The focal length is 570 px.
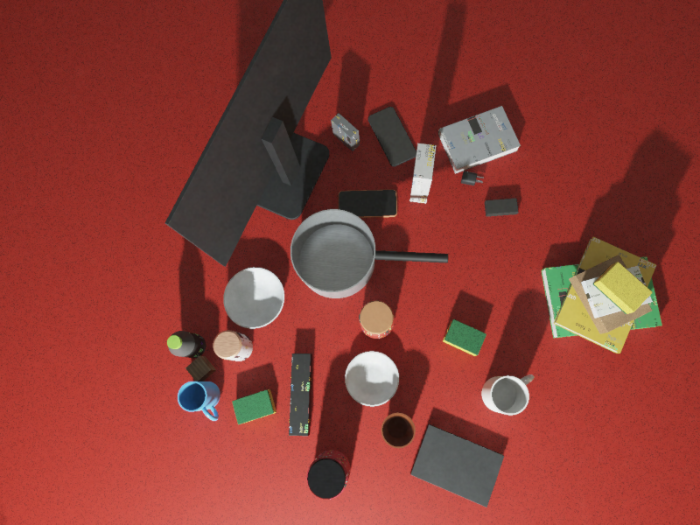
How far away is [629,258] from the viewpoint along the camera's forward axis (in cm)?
134.2

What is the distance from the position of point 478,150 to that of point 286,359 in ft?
2.335

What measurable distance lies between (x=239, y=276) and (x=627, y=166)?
1.022 meters

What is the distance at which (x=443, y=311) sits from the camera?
54.81 inches

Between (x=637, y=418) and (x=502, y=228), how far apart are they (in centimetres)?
54.2

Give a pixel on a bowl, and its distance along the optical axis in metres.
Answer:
[372,379], 1.364 metres

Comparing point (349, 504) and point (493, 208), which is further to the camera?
point (493, 208)

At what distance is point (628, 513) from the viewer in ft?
4.187

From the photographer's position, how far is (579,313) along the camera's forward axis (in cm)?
132.2

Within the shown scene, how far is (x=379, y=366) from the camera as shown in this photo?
1.369 metres

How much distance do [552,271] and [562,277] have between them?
0.087ft

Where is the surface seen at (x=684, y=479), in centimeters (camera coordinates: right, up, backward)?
(76.0, -49.2, -128.4)

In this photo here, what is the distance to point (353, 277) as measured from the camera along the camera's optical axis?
1418 millimetres

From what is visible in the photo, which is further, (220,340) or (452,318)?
(452,318)

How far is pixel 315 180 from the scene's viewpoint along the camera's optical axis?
1.470 m

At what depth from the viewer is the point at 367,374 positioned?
4.486 ft

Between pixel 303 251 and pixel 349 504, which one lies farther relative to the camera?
pixel 303 251

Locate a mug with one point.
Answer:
(507, 394)

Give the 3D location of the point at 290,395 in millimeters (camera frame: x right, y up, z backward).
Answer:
(-139, -313, -1336)

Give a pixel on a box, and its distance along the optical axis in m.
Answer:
(457, 465), 1.293 m
